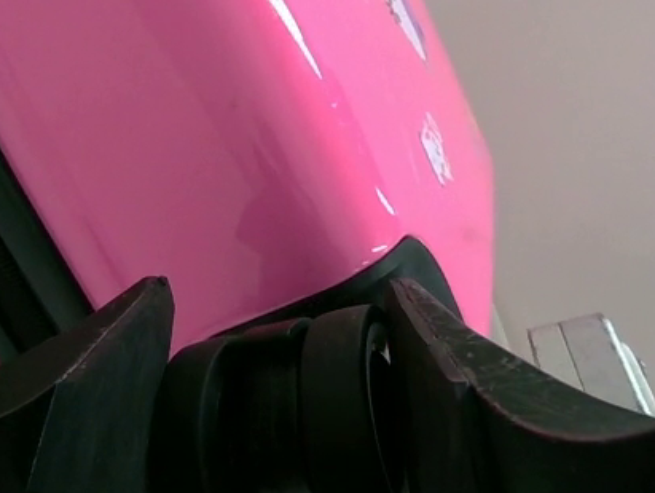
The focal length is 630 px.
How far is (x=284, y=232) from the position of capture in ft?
0.55

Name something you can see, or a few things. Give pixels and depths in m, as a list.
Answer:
- black double wheel (282, 429): 0.119 m
- pink shell (155, 70): 0.165 m

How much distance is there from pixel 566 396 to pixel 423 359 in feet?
0.10

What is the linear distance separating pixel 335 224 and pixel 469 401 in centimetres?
9.2

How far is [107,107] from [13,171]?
1.54 inches

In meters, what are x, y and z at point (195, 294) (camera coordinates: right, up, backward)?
(-0.038, -0.013, -0.177)

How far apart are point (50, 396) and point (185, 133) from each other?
0.335ft

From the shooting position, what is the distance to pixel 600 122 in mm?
682

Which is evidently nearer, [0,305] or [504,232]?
[0,305]

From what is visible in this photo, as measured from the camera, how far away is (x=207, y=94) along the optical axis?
16.4 centimetres

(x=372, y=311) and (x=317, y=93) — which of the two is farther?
(x=317, y=93)

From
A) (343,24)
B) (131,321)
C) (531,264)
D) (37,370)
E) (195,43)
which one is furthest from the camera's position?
(531,264)

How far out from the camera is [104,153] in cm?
17.4

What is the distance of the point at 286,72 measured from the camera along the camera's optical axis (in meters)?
0.17

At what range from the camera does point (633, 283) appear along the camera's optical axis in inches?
26.55

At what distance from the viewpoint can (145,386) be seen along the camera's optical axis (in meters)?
0.12

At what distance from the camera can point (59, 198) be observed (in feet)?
0.59

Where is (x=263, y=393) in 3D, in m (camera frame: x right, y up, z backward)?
(-0.013, -0.029, -0.124)
